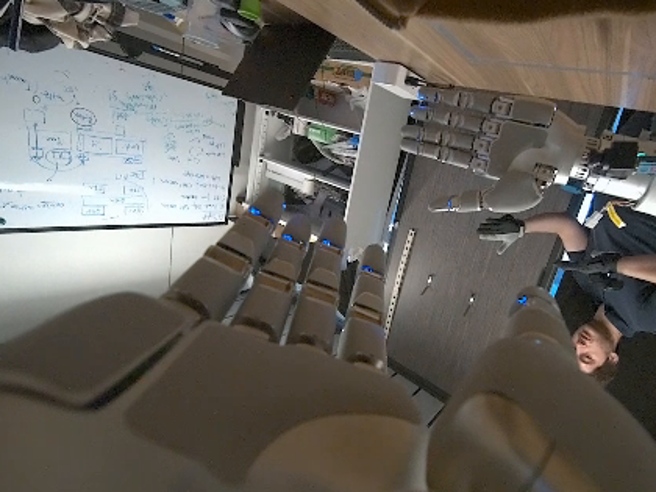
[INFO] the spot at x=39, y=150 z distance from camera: 1.49 meters
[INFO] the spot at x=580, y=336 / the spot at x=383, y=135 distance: 1.20 meters
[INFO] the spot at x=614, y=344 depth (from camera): 1.19 meters
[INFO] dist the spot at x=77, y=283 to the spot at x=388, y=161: 1.59 meters
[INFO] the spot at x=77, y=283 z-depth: 1.81 meters
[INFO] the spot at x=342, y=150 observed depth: 1.77 meters
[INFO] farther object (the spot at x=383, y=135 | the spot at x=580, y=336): the spot at x=383, y=135
